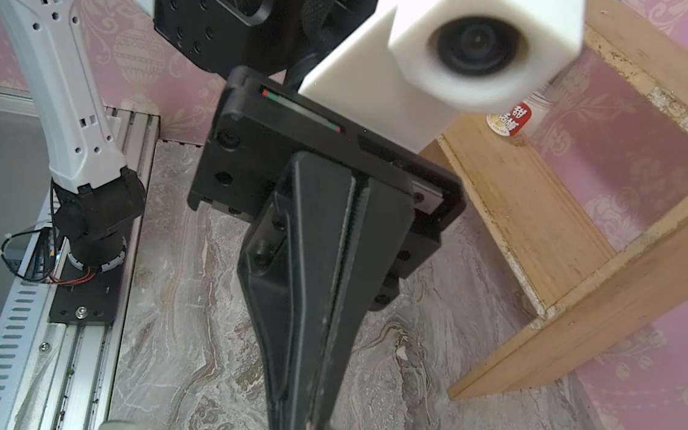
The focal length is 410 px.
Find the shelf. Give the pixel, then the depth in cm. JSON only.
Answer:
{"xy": [650, 258], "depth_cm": 39.1}

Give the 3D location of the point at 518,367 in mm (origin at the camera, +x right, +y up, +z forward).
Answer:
(229, -189, 553)

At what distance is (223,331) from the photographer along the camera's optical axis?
1.767ft

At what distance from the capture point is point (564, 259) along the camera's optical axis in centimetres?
54.1

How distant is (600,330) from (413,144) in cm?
49.0

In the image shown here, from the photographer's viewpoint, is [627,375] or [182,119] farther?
[182,119]

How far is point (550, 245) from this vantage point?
0.549m

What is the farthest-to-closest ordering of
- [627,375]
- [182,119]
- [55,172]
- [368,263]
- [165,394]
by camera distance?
[182,119] > [627,375] > [165,394] > [55,172] > [368,263]

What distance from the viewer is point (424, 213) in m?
0.172

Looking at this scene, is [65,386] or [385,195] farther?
[65,386]

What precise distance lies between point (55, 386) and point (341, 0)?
18.87 inches

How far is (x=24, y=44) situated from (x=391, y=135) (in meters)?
0.362

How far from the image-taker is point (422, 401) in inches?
22.88

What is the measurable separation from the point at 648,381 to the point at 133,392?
72.2cm

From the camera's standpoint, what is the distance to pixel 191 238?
2.018 ft

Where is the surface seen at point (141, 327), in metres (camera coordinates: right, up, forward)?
(-0.257, -0.134, 0.502)

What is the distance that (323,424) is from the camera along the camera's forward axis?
107 millimetres

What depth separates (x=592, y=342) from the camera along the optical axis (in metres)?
0.557
